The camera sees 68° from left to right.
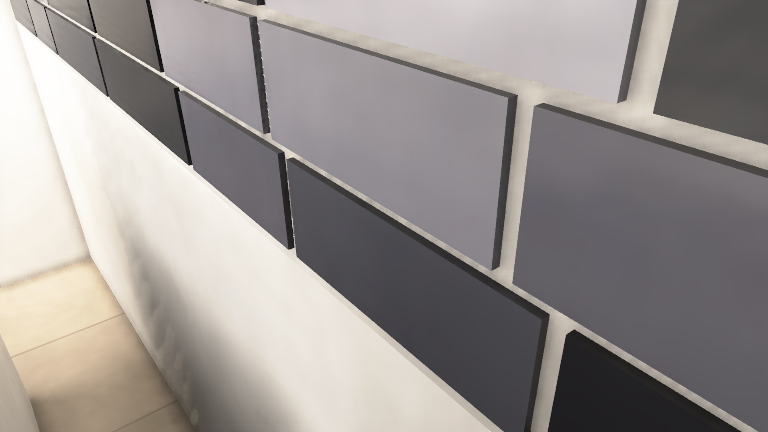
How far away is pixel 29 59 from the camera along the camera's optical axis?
65.64 inches

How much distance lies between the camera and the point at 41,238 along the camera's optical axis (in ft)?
6.28

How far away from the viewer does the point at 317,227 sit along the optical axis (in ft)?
1.13

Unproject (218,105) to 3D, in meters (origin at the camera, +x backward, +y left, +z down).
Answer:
(-0.411, 0.120, -0.080)

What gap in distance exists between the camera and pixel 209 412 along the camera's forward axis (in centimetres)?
115.7

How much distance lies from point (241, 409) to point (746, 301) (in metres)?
0.89

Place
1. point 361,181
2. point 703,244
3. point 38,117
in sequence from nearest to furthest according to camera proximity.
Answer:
1. point 703,244
2. point 361,181
3. point 38,117

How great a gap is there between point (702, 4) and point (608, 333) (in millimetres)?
106

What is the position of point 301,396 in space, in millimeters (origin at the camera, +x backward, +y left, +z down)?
(-659, 96, 210)

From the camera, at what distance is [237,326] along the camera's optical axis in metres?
0.78

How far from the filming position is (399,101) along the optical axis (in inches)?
9.52

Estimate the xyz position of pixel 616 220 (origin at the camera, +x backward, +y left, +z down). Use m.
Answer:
(-0.175, -0.072, 0.001)

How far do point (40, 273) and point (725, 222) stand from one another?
2.22 m

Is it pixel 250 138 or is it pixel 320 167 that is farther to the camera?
pixel 250 138

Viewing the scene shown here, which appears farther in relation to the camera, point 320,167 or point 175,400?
point 175,400

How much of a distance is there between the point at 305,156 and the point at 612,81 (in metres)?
0.20

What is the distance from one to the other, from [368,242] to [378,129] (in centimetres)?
6.7

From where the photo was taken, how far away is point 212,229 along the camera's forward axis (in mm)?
731

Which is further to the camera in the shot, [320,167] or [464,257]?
[320,167]

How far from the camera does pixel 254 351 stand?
755 mm

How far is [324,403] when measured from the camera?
1.985 feet

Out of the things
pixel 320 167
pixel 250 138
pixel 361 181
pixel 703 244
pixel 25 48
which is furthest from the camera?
pixel 25 48

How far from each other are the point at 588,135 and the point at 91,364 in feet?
5.62
